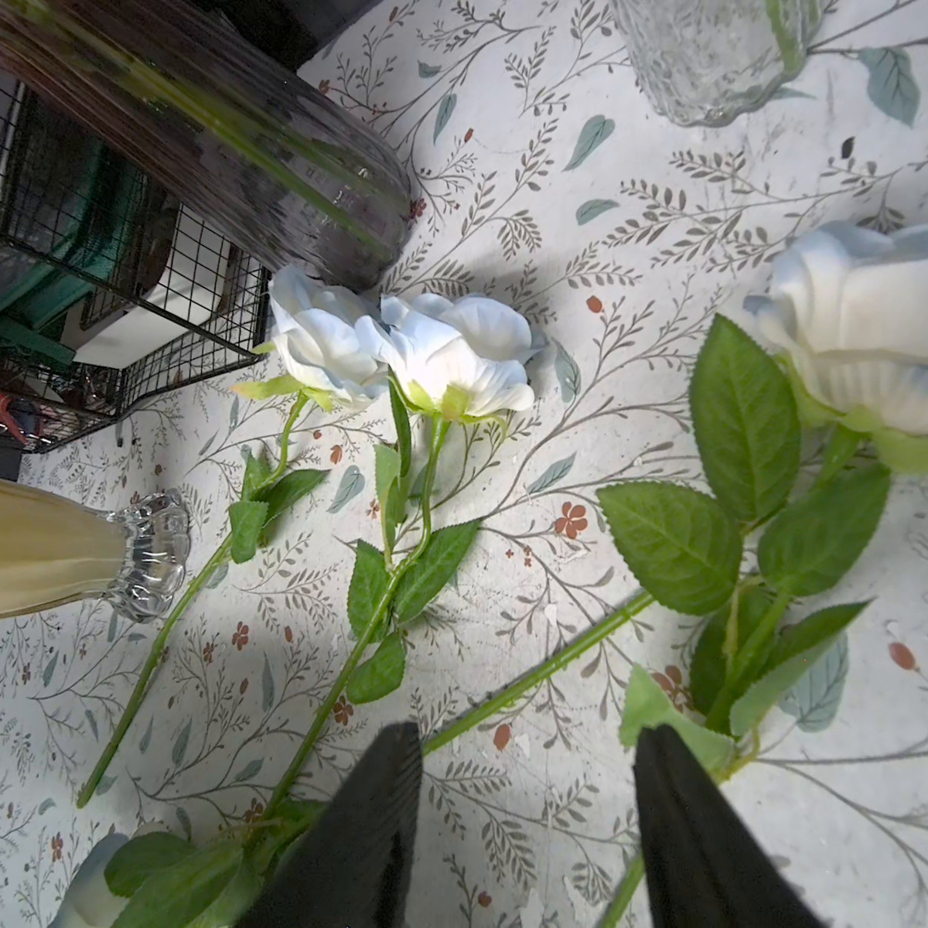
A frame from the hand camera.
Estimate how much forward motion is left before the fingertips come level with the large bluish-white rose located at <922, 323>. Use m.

About 0.073 meters, forward only.

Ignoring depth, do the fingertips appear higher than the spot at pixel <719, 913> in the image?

Yes.

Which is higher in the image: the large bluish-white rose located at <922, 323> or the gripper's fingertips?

The large bluish-white rose located at <922, 323> is higher in the image.

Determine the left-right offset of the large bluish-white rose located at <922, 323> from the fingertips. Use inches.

Probably 4.0 inches to the right.

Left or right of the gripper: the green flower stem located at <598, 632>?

That's right.

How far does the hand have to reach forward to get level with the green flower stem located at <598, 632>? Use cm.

9.7 centimeters forward.

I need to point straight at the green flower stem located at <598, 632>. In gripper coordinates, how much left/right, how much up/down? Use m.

Move 0.026 meters to the right and 0.067 meters down.

